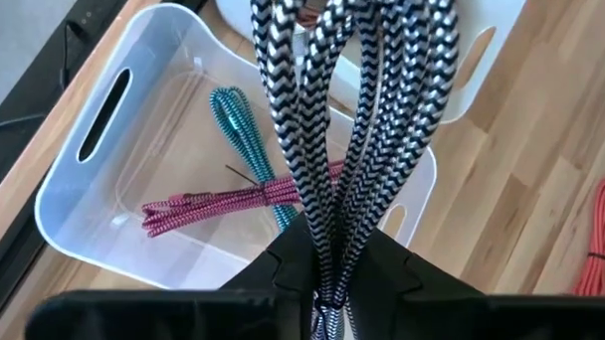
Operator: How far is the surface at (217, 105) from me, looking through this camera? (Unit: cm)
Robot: 23.0 centimeters
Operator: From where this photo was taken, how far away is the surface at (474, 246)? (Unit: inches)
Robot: 12.1 inches
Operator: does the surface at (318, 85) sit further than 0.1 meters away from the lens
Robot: no
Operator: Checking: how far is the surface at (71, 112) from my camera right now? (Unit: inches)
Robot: 8.4 inches
